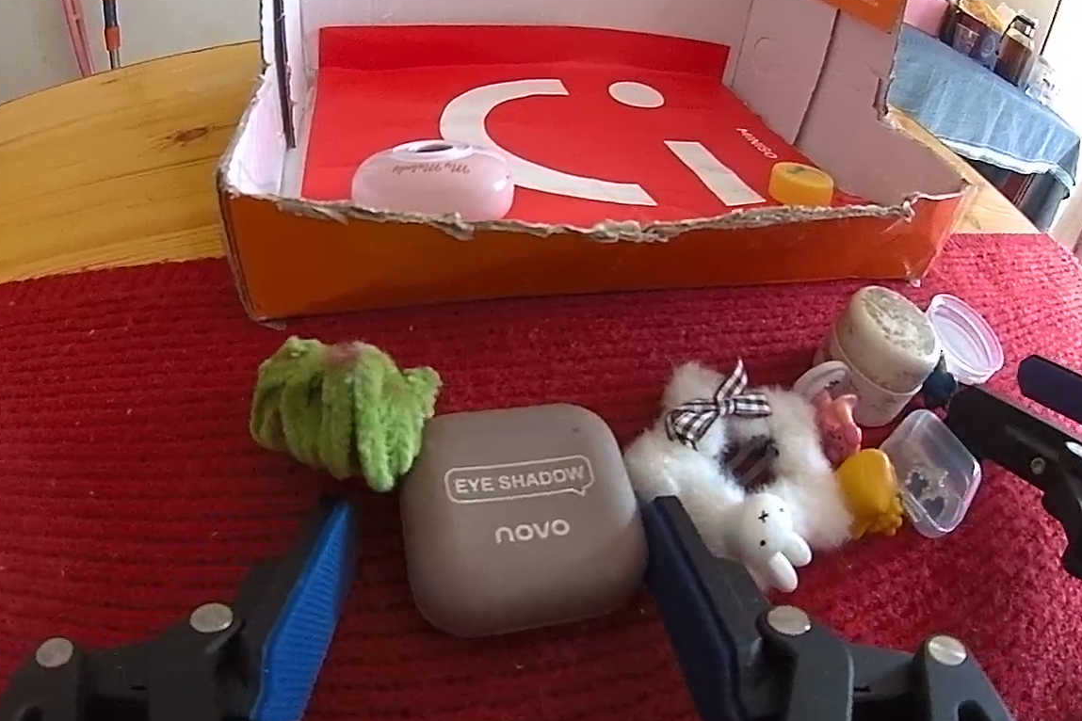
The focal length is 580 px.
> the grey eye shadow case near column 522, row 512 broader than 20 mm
yep
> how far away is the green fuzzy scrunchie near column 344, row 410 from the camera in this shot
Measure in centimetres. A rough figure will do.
11 cm
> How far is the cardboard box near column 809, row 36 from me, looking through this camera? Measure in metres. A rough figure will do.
0.25 m
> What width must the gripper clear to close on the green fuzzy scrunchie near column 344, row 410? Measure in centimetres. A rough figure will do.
3 cm
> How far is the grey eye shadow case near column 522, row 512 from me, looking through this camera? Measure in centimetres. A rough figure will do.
11 cm
